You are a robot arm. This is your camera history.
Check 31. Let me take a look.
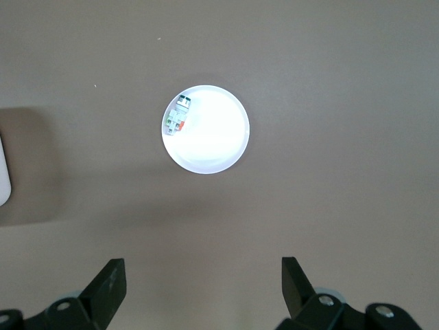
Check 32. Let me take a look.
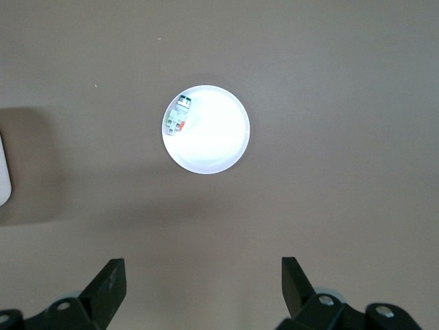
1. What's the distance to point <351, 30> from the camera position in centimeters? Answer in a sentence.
The camera's distance to point <351, 30> comes out to 54.5 cm.
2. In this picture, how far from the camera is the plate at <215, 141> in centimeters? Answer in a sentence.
The camera's distance to the plate at <215, 141> comes out to 57.6 cm.
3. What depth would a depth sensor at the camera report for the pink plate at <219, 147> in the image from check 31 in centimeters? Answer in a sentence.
The camera sees the pink plate at <219, 147> in the image from check 31 at a depth of 57.8 cm.
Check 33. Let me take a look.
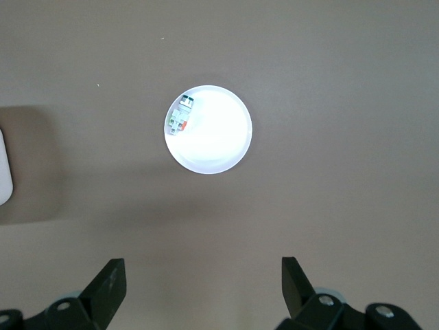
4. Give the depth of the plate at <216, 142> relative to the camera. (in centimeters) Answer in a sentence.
In this image, the depth of the plate at <216, 142> is roughly 57.7 cm.
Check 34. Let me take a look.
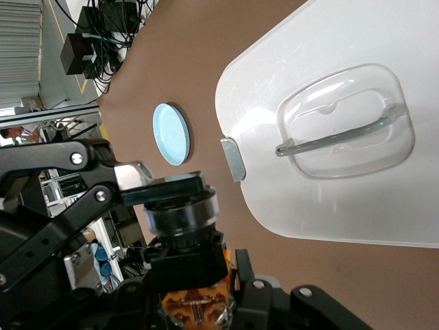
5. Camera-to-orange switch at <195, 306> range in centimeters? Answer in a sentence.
As far as I can tell, the orange switch at <195, 306> is 11.8 cm from the camera.
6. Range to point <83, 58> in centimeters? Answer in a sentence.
The depth of point <83, 58> is 102.4 cm.
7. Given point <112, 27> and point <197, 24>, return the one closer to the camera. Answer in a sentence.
Comparing how far point <112, 27> and point <197, 24> are from the camera, the nearer is point <197, 24>.
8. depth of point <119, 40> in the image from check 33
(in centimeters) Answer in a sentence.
The distance between the lens and point <119, 40> in the image from check 33 is 54.8 cm.
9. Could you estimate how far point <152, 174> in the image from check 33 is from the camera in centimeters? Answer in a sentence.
Point <152, 174> in the image from check 33 sits 58.7 cm from the camera.
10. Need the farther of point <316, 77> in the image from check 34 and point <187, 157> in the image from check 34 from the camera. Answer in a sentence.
Comparing how far point <316, 77> in the image from check 34 and point <187, 157> in the image from check 34 are from the camera, the farther is point <187, 157> in the image from check 34.
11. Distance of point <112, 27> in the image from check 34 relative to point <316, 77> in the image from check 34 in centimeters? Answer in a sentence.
The distance of point <316, 77> in the image from check 34 from point <112, 27> in the image from check 34 is about 84.7 cm.
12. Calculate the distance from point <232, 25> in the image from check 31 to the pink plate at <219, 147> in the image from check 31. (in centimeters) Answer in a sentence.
A straight line from point <232, 25> in the image from check 31 to the pink plate at <219, 147> in the image from check 31 would be 25.5 cm long.
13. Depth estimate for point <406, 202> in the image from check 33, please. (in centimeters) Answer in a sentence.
The depth of point <406, 202> in the image from check 33 is 59.5 cm.
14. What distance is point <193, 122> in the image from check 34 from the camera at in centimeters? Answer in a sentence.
The camera's distance to point <193, 122> in the image from check 34 comes out to 69.2 cm.
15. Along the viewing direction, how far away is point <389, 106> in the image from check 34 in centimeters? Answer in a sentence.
From the lens, point <389, 106> in the image from check 34 is about 21.1 cm away.
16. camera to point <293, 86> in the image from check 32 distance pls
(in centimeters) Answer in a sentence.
As far as I can tell, point <293, 86> in the image from check 32 is 56.1 cm from the camera.
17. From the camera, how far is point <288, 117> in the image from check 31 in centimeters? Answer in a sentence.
The distance between the lens and point <288, 117> in the image from check 31 is 57.0 cm.
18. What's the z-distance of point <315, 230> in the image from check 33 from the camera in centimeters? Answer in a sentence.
Point <315, 230> in the image from check 33 has a depth from the camera of 60.4 cm.
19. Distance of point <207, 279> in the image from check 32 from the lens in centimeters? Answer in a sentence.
The distance from the camera to point <207, 279> in the image from check 32 is 62.0 cm.
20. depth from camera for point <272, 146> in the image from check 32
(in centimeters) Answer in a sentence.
The distance from the camera to point <272, 146> in the image from check 32 is 57.8 cm.
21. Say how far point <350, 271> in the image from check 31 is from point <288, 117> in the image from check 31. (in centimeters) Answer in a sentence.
Going straight from point <350, 271> in the image from check 31 to point <288, 117> in the image from check 31 covers 38.8 cm.
